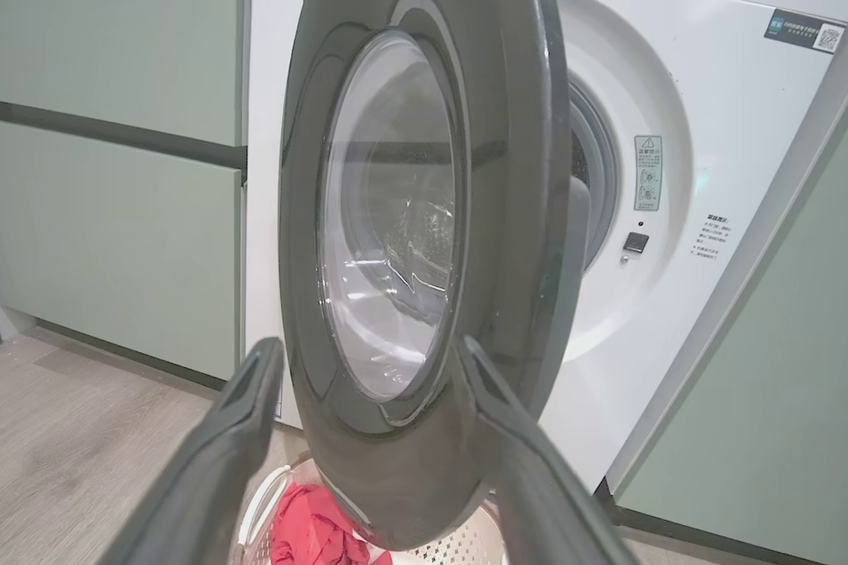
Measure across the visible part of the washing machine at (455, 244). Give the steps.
Physical size: about 61.5 cm
Endpoints: (245, 244), (737, 244)
Apparent size = 737 - 245 = 492 px
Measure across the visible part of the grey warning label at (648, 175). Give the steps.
Physical size: about 8.1 cm
Endpoints: (648, 136), (648, 210)
Apparent size = 210 - 136 = 74 px
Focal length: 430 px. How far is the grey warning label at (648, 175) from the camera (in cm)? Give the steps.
Depth = focal length * physical size / apparent size = 430 * 8.1 / 74 = 47.1 cm
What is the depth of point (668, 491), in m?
0.620
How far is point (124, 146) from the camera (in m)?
0.621
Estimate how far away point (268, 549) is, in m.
0.504
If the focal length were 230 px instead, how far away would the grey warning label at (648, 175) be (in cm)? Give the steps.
Depth = focal length * physical size / apparent size = 230 * 8.1 / 74 = 25.2 cm
